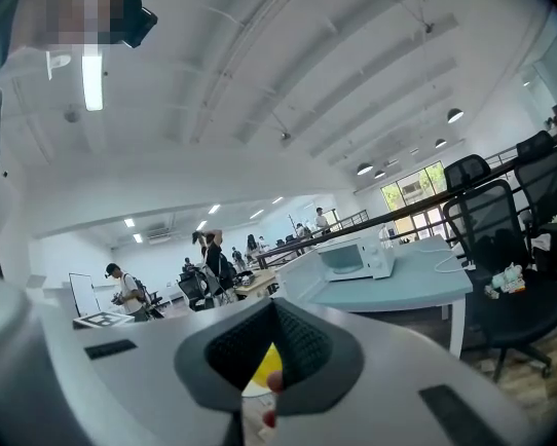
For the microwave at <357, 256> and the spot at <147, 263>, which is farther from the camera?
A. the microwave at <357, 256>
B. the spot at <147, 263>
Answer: B
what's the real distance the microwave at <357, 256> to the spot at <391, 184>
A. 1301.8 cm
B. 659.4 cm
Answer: B
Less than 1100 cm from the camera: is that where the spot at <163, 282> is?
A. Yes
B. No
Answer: A
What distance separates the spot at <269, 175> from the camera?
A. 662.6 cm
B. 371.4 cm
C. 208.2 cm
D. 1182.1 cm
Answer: B
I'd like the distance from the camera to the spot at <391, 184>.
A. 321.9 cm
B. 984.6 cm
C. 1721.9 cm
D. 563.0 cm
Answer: D
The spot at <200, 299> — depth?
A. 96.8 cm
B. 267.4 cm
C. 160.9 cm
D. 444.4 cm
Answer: B
